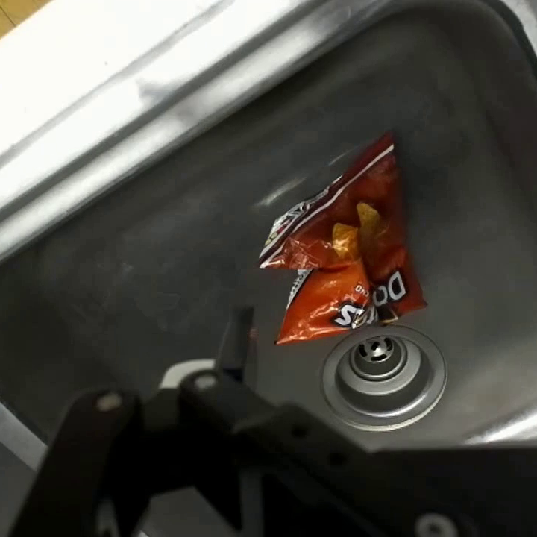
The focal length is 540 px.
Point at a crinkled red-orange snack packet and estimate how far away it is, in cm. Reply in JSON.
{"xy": [335, 239], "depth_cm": 35.6}
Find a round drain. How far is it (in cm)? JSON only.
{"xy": [385, 368], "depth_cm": 52.3}
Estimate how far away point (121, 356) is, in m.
0.456
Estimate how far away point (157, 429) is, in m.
0.110
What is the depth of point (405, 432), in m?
0.525
